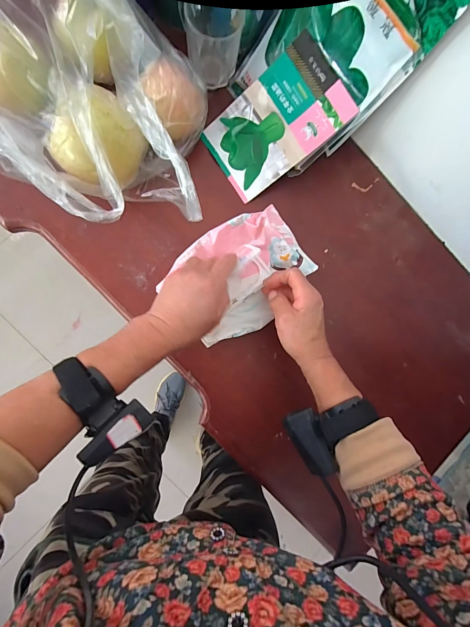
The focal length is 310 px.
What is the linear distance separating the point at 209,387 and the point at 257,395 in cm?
7.1

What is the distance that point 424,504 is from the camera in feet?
0.897

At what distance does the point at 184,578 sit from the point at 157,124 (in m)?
0.364

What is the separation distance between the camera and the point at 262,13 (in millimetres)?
385

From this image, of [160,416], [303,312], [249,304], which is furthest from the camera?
[160,416]

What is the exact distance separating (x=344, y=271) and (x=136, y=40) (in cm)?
36.8

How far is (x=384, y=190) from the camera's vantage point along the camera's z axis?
47.4 cm

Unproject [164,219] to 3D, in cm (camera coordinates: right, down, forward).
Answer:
(-9.8, -13.2, 43.2)

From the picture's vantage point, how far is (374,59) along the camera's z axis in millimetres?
346

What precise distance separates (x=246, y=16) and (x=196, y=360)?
0.441 metres

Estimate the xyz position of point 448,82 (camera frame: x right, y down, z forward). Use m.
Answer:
(0.235, -0.254, 0.338)

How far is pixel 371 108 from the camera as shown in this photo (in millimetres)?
377

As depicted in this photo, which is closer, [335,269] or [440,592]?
[440,592]

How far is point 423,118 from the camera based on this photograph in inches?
14.83

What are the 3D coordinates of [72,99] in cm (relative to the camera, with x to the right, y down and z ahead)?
(-16.0, -21.1, 30.3)

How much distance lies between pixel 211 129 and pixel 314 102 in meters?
0.143

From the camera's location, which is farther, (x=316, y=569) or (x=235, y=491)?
(x=235, y=491)

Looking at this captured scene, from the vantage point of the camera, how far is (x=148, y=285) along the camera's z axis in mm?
432

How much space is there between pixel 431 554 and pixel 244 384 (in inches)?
10.21

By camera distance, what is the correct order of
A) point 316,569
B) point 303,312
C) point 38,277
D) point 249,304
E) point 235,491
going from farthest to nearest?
point 38,277 > point 235,491 > point 249,304 > point 303,312 > point 316,569

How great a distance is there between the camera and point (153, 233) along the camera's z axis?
1.418 ft

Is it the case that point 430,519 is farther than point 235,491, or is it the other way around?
point 235,491

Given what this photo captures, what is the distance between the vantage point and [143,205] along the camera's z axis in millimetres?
426
